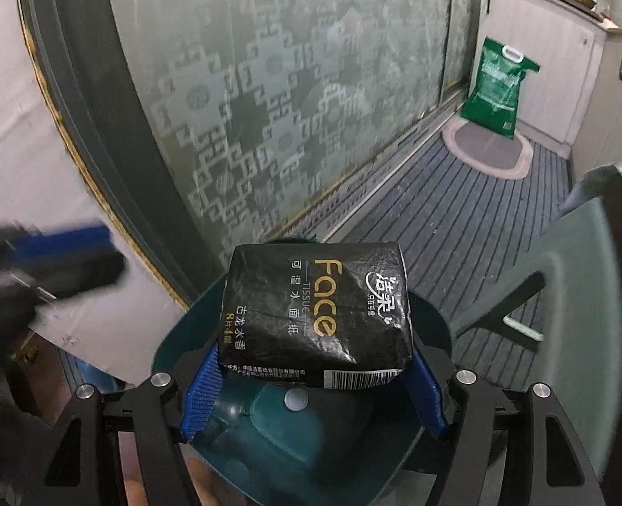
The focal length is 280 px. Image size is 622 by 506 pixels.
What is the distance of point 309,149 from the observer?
1.421ft

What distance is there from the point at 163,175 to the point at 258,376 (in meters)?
0.242

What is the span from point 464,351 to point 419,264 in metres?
0.219

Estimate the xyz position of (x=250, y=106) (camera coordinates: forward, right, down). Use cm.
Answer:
(30.0, -7.3, -17.6)

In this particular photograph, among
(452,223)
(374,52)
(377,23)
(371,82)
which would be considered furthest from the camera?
(452,223)

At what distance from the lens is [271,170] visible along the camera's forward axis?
39.1cm

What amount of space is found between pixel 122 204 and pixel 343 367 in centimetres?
24.1

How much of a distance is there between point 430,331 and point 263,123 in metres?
0.310

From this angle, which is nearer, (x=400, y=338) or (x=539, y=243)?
(x=400, y=338)

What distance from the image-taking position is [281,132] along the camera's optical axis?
36.5cm

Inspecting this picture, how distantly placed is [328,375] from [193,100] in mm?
278

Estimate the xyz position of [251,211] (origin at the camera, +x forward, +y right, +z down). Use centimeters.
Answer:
(40.5, -8.7, -6.1)

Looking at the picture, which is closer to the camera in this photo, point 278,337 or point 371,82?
point 278,337

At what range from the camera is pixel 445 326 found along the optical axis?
220 mm

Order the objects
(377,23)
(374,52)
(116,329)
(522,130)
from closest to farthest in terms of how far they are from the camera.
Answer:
(116,329) → (377,23) → (374,52) → (522,130)

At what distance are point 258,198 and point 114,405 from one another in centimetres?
36.5

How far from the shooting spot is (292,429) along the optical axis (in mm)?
397

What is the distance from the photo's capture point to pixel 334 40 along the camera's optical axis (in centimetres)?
33.0

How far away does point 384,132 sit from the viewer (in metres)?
0.611

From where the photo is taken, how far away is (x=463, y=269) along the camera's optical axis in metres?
0.577

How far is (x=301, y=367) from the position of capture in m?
0.091

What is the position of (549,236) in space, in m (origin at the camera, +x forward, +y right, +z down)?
(0.167, 0.195, -0.012)
